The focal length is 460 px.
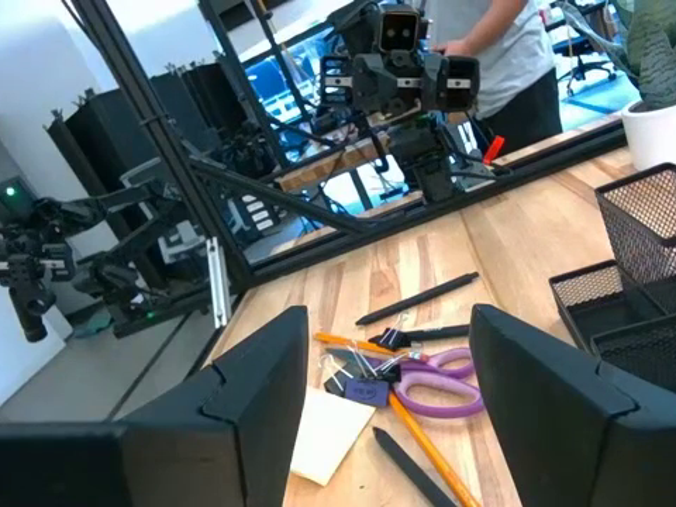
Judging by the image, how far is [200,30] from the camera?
313.6cm

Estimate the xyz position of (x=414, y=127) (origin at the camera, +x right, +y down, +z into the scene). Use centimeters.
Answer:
(11.0, -18.0, 65.4)

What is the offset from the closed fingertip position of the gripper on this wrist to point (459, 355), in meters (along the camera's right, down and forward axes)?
(0.091, 0.069, 0.283)

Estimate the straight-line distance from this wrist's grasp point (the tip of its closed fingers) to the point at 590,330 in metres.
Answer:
0.298

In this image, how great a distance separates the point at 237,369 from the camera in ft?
0.239

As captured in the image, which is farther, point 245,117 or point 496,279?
point 245,117

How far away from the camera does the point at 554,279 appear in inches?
14.58

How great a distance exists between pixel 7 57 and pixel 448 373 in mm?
4031

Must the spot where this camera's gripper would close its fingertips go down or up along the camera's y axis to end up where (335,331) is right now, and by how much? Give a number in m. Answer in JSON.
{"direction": "down", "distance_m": 0.071}

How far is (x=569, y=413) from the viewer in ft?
0.226

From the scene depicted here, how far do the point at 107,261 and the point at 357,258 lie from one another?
1.490 feet

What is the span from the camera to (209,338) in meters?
0.673

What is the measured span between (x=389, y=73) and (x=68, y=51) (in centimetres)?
355.1

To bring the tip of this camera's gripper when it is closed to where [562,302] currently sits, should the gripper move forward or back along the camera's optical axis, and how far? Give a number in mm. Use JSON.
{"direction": "forward", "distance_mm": 243}

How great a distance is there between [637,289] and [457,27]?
926 mm

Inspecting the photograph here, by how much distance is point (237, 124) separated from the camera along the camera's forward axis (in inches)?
123.11

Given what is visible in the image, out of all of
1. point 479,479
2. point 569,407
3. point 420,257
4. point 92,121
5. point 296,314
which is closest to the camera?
point 569,407

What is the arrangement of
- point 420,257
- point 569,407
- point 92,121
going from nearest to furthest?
point 569,407, point 420,257, point 92,121

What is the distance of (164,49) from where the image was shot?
3.189m

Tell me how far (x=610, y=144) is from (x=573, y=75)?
3480 mm

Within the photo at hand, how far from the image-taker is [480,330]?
0.105 m

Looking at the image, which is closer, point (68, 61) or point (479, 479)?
point (479, 479)

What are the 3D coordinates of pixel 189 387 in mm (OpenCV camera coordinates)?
(-22, 20, 68)

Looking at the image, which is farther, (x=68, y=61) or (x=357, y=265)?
(x=68, y=61)

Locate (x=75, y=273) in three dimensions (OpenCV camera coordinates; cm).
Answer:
(-41.8, 3.3, 74.4)

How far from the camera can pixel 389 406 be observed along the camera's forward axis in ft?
1.249

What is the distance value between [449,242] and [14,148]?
3979mm
